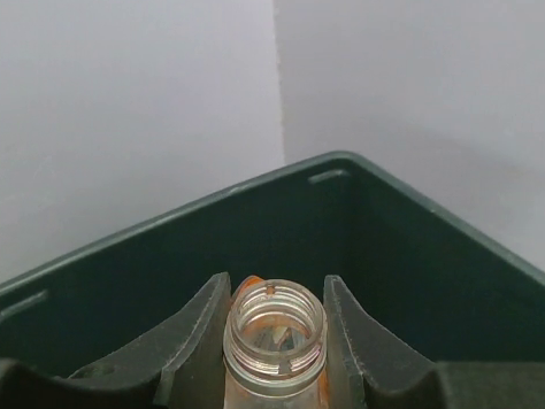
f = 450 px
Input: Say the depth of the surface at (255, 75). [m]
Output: 0.507
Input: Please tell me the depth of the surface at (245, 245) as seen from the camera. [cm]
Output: 38.2
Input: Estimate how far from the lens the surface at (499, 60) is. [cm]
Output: 37.6
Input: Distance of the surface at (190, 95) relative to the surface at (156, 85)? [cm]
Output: 4.1
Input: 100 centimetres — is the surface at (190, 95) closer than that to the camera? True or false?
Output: true
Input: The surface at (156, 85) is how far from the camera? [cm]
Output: 41.3
